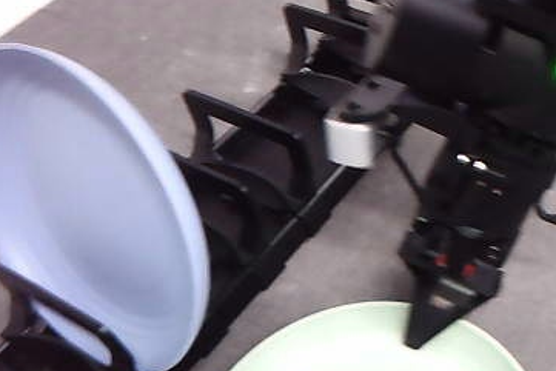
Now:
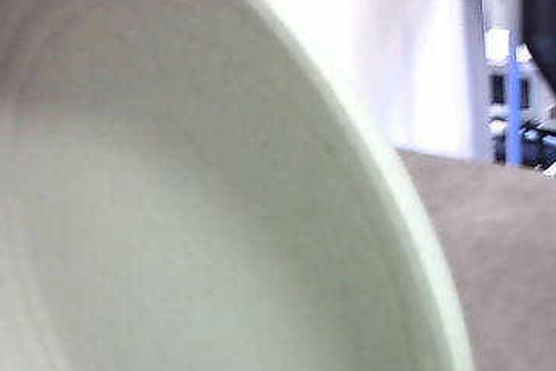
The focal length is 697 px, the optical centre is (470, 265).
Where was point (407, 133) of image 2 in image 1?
out of view
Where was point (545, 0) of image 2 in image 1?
out of view
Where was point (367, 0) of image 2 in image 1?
out of view
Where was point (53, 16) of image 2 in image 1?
out of view
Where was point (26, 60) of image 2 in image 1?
out of view
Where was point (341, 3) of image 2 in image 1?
out of view
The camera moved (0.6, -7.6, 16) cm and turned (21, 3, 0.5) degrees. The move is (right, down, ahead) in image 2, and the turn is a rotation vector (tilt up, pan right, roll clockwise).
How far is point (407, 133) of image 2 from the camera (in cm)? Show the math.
Same point in image 1: out of view, so can't triangulate
Estimated depth ~ 124.4 cm
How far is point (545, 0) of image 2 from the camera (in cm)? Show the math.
Same point in image 1: out of view, so can't triangulate
Estimated depth ~ 148.3 cm
